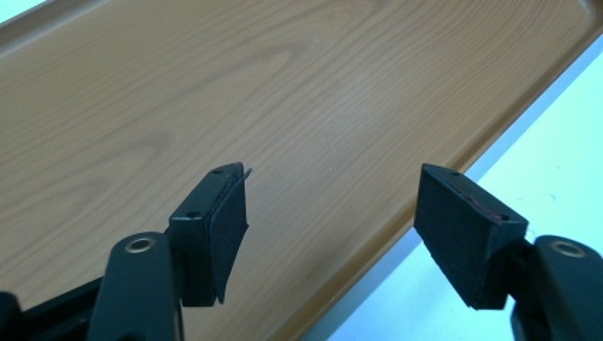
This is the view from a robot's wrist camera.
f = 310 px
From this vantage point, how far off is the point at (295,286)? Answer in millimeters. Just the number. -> 139
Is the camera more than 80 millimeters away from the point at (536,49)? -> Yes
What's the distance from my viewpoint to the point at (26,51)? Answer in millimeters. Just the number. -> 208
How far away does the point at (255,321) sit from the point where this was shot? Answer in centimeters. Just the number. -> 13.3
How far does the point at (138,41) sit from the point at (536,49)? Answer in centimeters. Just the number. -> 25.7
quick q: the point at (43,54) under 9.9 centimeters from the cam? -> No
